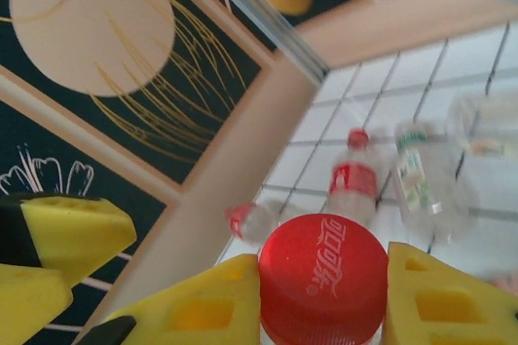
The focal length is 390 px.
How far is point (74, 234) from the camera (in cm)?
20.9
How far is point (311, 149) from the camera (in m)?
0.715
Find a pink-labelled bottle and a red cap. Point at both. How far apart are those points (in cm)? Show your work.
Pink-labelled bottle: pixel (353, 189), depth: about 47.3 cm
Red cap: pixel (323, 264), depth: about 8.0 cm
Difference across the image: about 6.5 cm
Depth difference = 47.3 - 8.0 = 39.3 cm
Straight-line distance = sqrt(difference across the image^2 + depth difference^2) = sqrt(6.5^2 + 39.3^2) = 39.8 cm
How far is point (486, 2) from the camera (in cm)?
58.4
